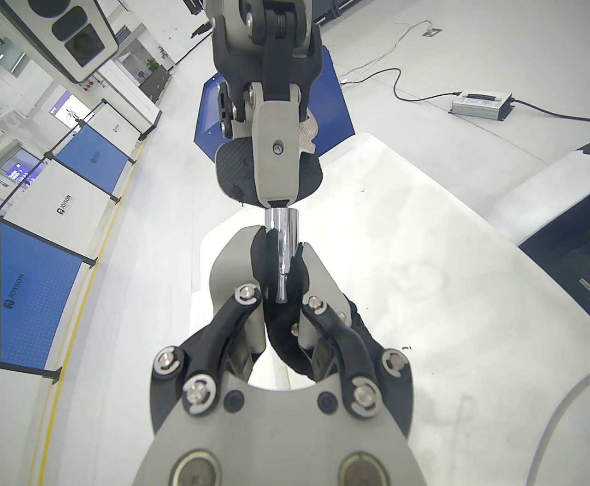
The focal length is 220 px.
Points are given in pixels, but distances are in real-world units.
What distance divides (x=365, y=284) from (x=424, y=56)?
220.6 centimetres

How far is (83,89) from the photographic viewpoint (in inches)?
169.87

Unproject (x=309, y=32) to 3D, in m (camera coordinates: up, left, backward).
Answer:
(0.091, -0.011, -0.088)

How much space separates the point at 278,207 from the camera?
12.1 centimetres

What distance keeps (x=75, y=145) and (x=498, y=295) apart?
17.401 feet

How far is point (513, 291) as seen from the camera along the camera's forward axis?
0.888 feet

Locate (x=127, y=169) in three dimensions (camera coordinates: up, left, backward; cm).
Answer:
(161.0, 321.8, -446.3)

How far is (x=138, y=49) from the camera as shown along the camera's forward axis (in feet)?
16.499

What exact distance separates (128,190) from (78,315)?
7.880ft

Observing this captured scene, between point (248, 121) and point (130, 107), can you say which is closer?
point (248, 121)

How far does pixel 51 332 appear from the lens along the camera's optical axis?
2.182 m

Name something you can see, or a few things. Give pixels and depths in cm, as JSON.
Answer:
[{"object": "lock", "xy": [285, 222], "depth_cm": 11.2}]

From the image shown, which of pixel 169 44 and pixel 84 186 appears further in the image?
pixel 169 44

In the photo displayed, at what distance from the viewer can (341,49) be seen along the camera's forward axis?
2.433 meters

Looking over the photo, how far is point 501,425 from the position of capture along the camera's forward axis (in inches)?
8.47

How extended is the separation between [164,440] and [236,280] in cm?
5.5

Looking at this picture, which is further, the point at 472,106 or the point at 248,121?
the point at 472,106

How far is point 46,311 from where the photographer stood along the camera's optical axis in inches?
87.53
